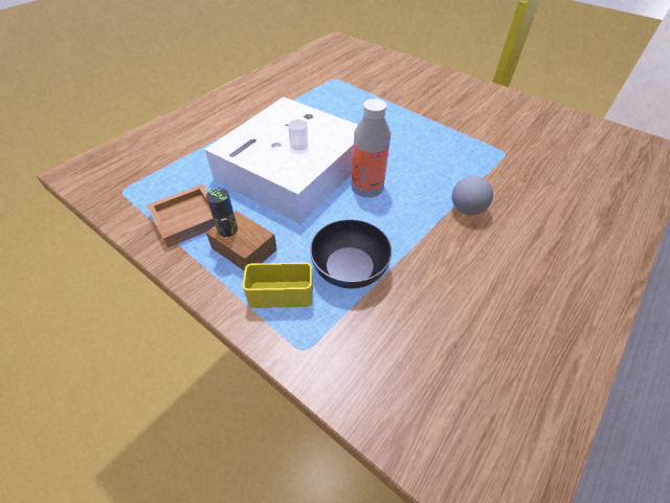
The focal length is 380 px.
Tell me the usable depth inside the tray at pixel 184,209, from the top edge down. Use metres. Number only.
0.01

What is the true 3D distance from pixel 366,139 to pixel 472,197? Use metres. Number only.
0.17

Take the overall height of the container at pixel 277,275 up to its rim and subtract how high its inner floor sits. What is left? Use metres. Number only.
0.04

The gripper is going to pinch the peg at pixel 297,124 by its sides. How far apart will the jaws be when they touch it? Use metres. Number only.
0.03

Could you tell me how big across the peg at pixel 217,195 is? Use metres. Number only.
0.03

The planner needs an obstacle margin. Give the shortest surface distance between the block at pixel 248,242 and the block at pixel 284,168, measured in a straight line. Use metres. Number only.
0.05

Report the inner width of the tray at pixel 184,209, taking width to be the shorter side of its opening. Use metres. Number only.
0.06

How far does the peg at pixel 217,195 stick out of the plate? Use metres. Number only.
0.06

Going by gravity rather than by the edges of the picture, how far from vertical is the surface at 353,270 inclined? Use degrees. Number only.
90

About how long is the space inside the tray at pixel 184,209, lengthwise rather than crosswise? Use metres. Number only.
0.07

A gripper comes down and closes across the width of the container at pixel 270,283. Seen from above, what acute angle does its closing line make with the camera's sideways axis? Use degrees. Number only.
88

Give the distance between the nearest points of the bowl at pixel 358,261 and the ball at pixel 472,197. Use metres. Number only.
0.13

